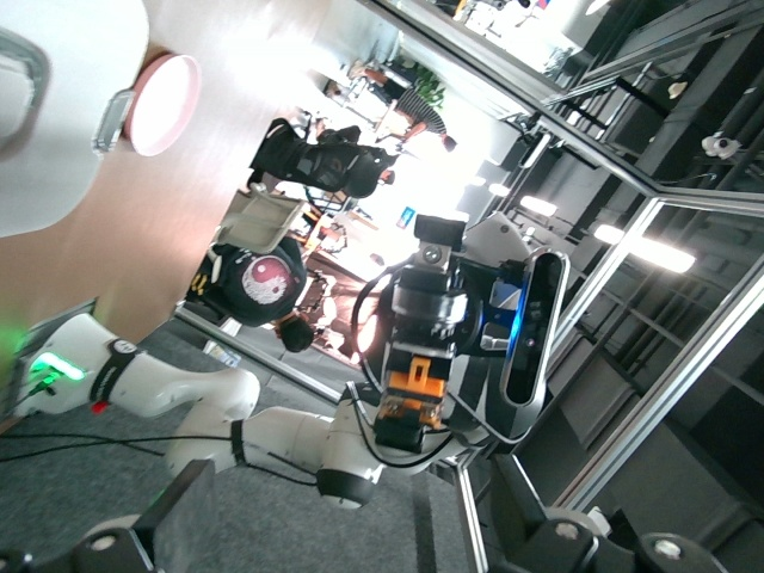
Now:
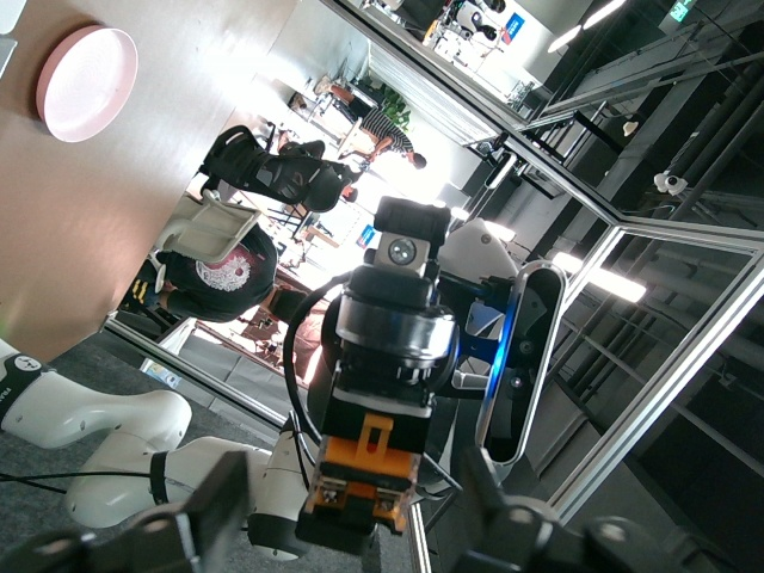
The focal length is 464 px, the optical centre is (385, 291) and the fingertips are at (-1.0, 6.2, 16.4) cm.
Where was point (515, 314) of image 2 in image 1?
[527, 289]
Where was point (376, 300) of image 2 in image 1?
[416, 287]
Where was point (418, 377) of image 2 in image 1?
[445, 335]
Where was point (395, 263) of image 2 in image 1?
[428, 262]
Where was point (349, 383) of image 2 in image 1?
[402, 339]
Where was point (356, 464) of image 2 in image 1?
[408, 388]
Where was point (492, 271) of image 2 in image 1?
[509, 255]
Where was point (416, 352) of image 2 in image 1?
[442, 319]
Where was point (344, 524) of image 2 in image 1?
[402, 425]
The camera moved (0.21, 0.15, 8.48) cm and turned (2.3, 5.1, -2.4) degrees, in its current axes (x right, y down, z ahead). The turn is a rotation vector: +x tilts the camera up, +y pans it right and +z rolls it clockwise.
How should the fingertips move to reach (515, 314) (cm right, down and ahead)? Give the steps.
Same point in image 1: (527, 289)
Lens distortion: small
Corrected for the turn = (527, 289) rotated by (-2.3, -5.1, 2.4) degrees = (483, 312)
Disparity in x = 483 - 515 = -32 px
Pixels from centre = 483 - 385 = 98 px
Depth = (focal length × move right - pixels from centre × move ahead) / disparity = (464 × 0.21 - 98 × 8.48) / (-32) = (97.44 - 831.04) / (-32) = -733.6 / (-32) = 22.9 cm
Right of the camera = (x - centre x) × depth / focal length = (515 - 385) × 22.9 / 464 = 6.4 cm
Down from the camera = (y - centre y) × depth / focal length = (314 - 291) × 22.9 / 464 = 1.1 cm
Offset = (right, down, depth) - fingertips = (6.4, 1.1, 22.9) - (-1.0, 6.2, 16.4) = (7.4, -5.1, 6.5) cm
Between the fingers? no
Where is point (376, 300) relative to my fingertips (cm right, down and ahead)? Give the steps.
Same point in image 1: (416, 287)
Lens distortion: small
Corrected for the turn = (416, 287) rotated by (-2.3, -5.1, 2.4) degrees = (374, 306)
Disparity in y = 306 - 300 = 6 px, too small to triangulate
Depth ≈ 18.3 cm
Right of the camera = (x - centre x) × depth / focal length = (376 - 385) × 18.3 / 464 = -0.4 cm
Down from the camera = (y - centre y) × depth / focal length = (300 - 291) × 18.3 / 464 = 0.4 cm
Offset = (right, down, depth) - fingertips = (-0.4, 0.4, 18.3) - (-1.0, 6.2, 16.4) = (0.6, -5.8, 1.9) cm
Between the fingers? no
